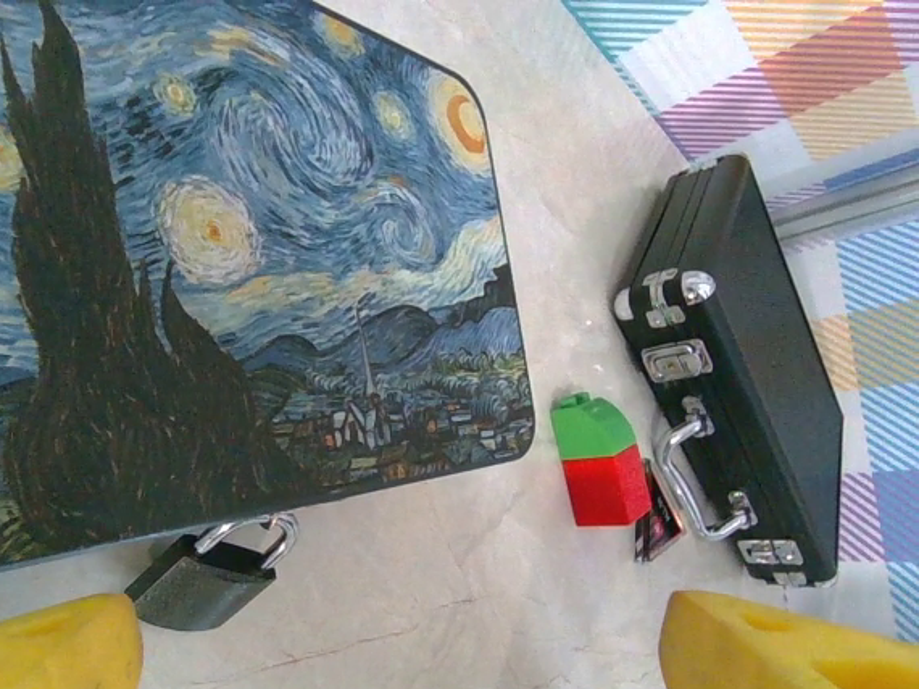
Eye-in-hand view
| the small red-and-green block left-right offset from the gripper axis | 112 mm right |
| the swirling blue night sky left-right offset from the gripper axis | 38 mm left |
| the swirling blue night sky distance to camera | 130 mm |
| remaining stroke from fingertips to the small red-and-green block | 219 mm |
